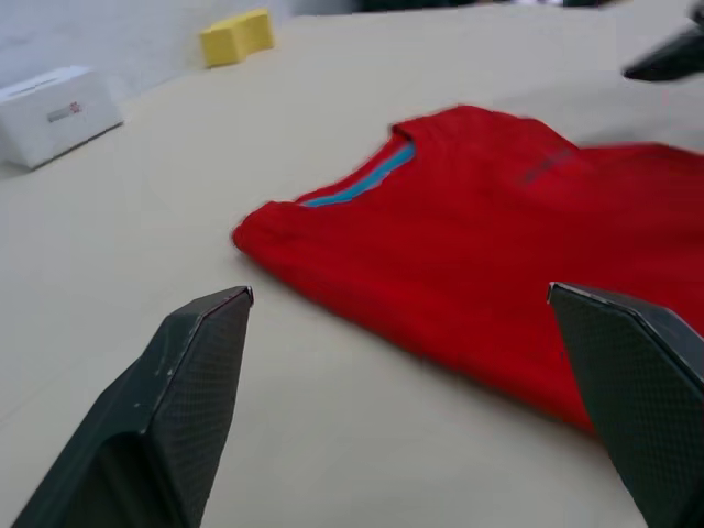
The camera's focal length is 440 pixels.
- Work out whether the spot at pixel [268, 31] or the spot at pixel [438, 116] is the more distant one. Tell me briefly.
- My answer is the spot at pixel [268, 31].
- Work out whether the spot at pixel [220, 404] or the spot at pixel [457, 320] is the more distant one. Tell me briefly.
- My answer is the spot at pixel [457, 320].
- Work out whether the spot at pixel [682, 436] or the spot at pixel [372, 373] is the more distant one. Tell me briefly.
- My answer is the spot at pixel [372, 373].
